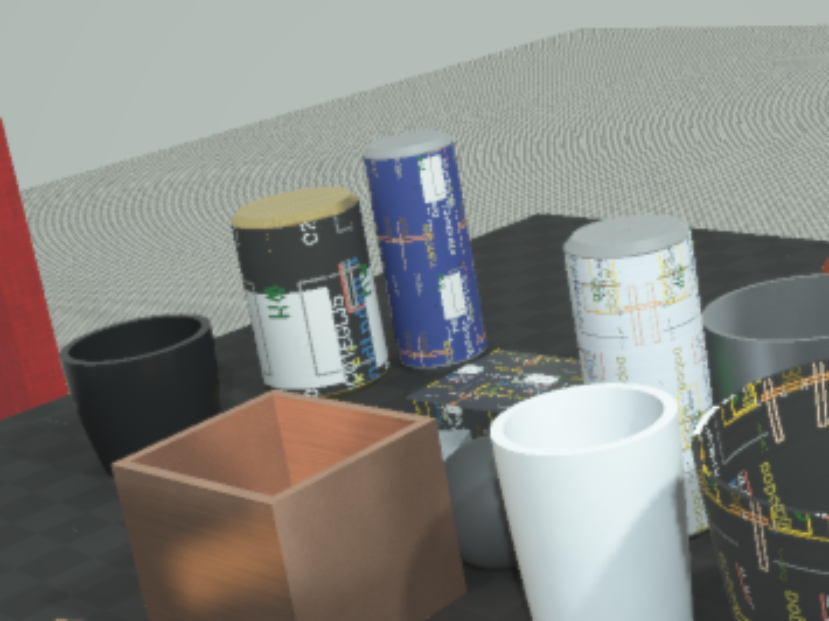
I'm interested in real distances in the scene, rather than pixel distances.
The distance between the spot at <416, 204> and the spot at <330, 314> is 3.1 inches.
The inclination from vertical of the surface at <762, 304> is 0°.
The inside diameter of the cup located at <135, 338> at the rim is 2.8 inches.
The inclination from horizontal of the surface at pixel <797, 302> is 90°.
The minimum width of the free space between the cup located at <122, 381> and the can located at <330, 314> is 1.6 inches.
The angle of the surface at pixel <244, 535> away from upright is 0°.
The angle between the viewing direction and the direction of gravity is 74°.
